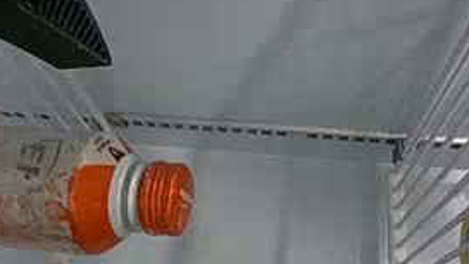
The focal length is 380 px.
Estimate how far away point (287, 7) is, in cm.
22.8
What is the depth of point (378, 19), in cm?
22.8
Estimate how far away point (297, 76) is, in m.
0.281
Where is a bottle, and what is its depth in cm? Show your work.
Location: (42, 190)
Endpoints: (61, 251), (69, 133)
Span in the image = sqrt((69 - 61)^2 + (251 - 133)^2) = 118 px
Actual span: about 5.7 cm
Distance = focal length * actual span / span in the image = 380 * 5.7 / 118 = 18.4 cm
